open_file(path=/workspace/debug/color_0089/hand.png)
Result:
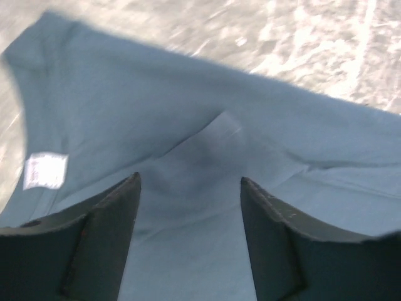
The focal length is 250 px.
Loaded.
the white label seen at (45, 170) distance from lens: 211 mm
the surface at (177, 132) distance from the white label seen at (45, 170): 121 mm
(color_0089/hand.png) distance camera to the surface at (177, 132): 237 mm
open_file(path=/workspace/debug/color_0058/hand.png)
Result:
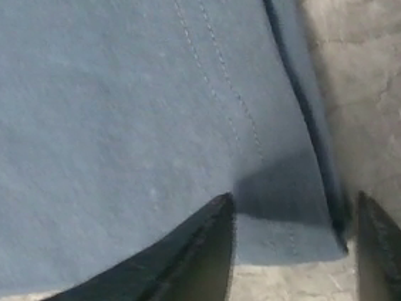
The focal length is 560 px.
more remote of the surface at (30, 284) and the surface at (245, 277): the surface at (30, 284)
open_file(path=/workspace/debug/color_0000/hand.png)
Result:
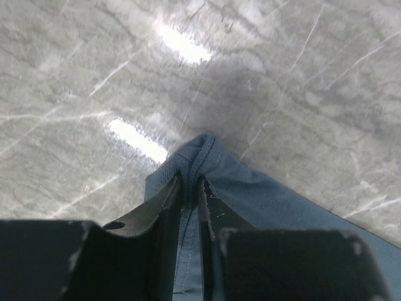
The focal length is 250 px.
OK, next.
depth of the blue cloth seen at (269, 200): 156 mm
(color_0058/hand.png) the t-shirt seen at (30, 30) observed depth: 150 mm
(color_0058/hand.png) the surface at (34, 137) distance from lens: 171 mm
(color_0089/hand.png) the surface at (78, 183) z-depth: 220 mm
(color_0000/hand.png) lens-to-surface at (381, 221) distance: 159 mm
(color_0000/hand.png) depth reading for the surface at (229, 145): 148 mm
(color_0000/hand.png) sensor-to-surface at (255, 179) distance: 153 mm
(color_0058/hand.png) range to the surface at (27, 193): 185 mm
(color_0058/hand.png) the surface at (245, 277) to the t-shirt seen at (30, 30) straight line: 92 mm
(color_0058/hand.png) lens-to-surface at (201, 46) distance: 135 mm
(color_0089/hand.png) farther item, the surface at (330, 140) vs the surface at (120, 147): the surface at (330, 140)
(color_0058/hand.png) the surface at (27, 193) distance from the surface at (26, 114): 30 mm
